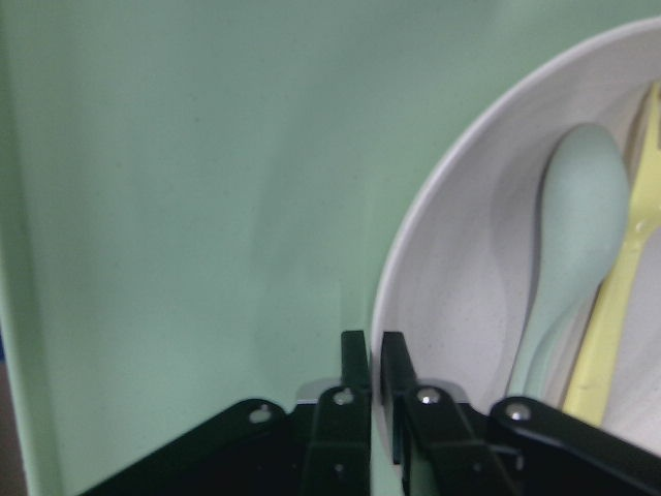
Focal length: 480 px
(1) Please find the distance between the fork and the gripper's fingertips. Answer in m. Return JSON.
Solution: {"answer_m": 0.107}
